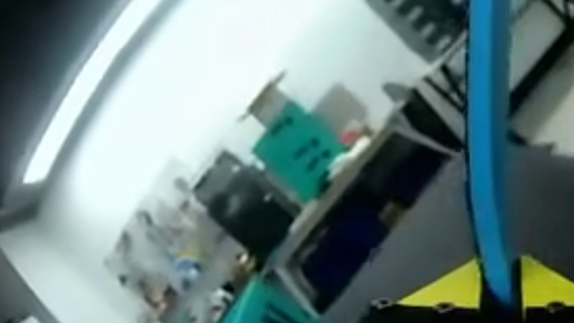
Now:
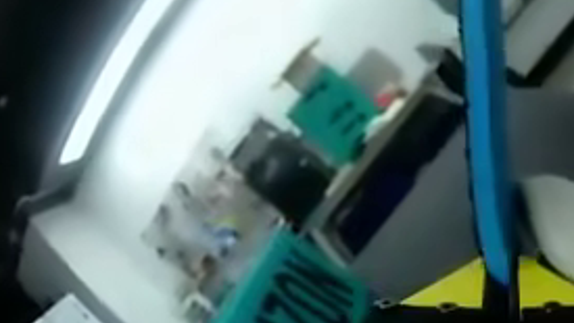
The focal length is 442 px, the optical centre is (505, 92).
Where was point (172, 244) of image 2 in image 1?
[134, 273]
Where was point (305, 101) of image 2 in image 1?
[270, 135]
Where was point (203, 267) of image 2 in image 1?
[165, 298]
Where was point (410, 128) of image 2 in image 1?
[375, 166]
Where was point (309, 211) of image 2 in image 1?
[273, 248]
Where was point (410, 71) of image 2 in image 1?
[375, 110]
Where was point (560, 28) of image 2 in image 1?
[526, 68]
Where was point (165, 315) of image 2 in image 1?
out of view
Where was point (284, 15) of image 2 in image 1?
[251, 47]
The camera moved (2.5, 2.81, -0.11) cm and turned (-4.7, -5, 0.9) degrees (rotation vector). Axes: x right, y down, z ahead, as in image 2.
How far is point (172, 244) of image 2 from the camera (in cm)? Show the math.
Same point in image 1: (134, 273)
Lens distortion: too large to triangulate
Depth by eye ≈ 256.9 cm
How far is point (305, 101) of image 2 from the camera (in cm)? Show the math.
Same point in image 1: (270, 135)
Lens distortion: too large to triangulate
Depth by eye ≈ 252.1 cm
